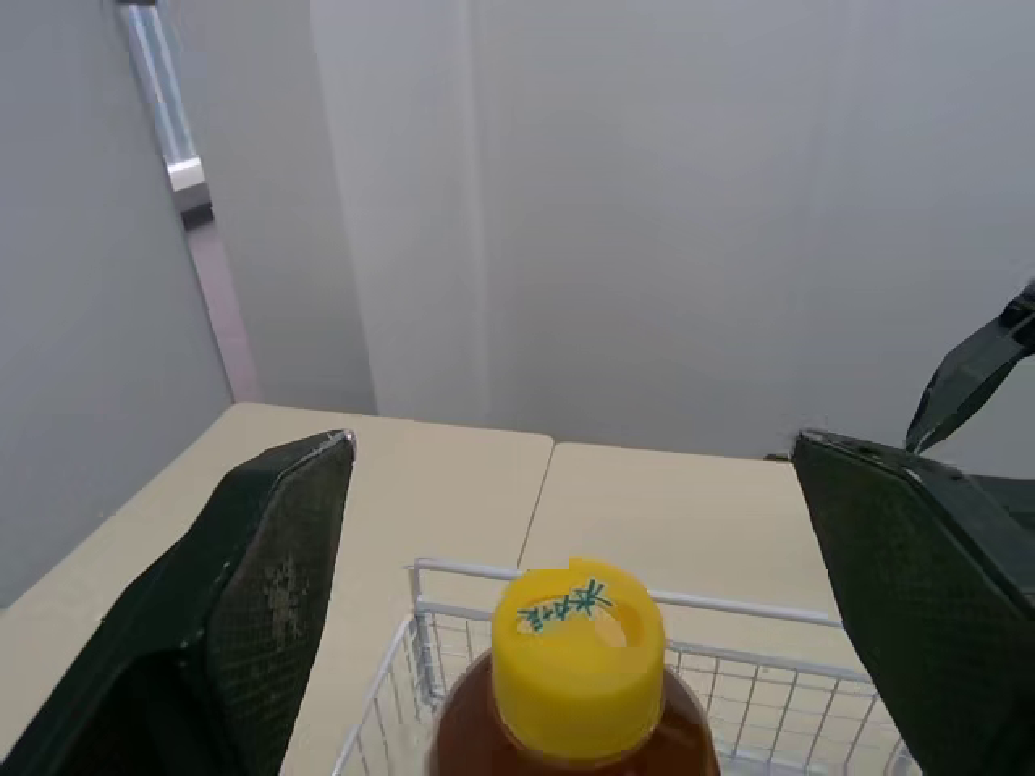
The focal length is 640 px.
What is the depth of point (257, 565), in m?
0.065
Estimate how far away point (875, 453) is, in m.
0.082
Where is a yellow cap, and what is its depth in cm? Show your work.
Location: (576, 629)
Endpoints: (492, 659), (662, 659)
Apparent span = 662 - 492 = 170 px
Physical span ~ 2.6 cm
Depth = focal length * physical span / apparent span = 640 * 2.6 / 170 = 9.8 cm
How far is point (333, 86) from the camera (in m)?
0.687
